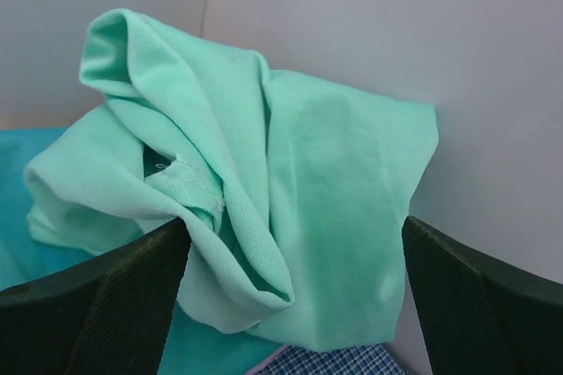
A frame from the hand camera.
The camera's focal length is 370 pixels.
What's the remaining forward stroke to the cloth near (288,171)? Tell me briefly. 0.049 m more.
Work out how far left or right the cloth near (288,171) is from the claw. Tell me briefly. 0.004 m to the left, approximately.
